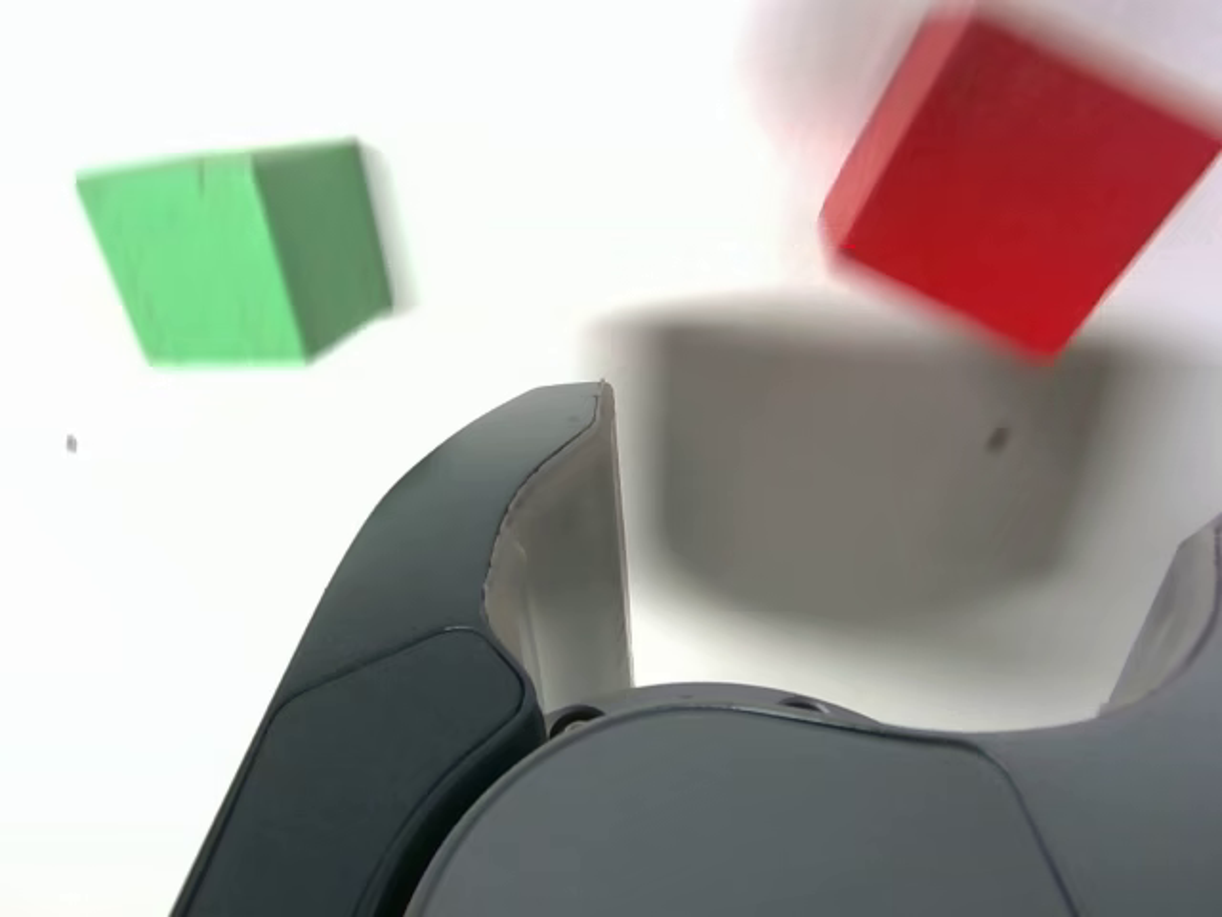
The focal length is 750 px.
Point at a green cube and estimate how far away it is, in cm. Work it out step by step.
Pixel: (233, 251)
Opposite edges: (113, 280), (378, 236)
Apparent span = √((378 - 113)² + (280 - 236)²) = 269 px
True span ≈ 5.5 cm
Depth = focal length × true span / apparent span = 750 × 5.5 / 269 = 15.3 cm
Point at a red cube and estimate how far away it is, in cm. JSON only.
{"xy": [1024, 180], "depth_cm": 10.7}
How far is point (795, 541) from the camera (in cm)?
19.4
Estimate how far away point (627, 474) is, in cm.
19.5
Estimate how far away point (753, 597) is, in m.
0.205
